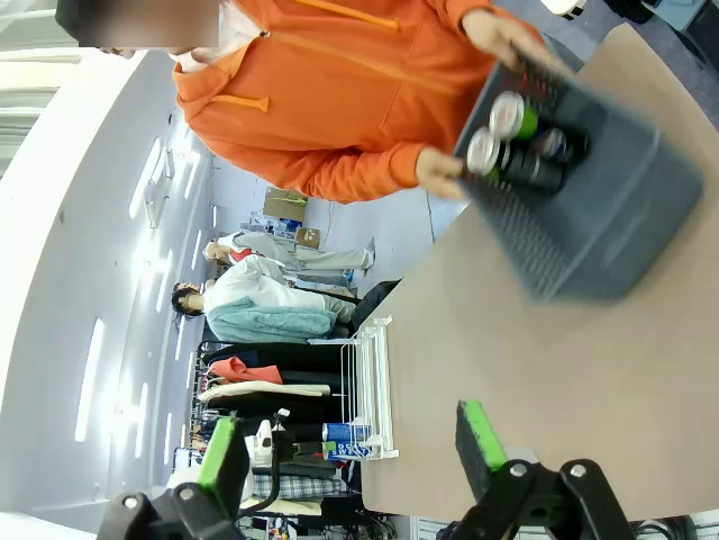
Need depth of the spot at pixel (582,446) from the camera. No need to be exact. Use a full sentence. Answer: The estimated depth of the spot at pixel (582,446) from the camera is 52 centimeters.
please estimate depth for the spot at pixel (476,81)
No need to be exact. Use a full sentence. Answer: The depth of the spot at pixel (476,81) is 63 centimeters.
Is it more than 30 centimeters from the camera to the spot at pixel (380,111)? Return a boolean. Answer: true
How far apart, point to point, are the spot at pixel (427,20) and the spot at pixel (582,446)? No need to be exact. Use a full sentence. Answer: distance from the spot at pixel (427,20) to the spot at pixel (582,446) is roughly 72 centimeters
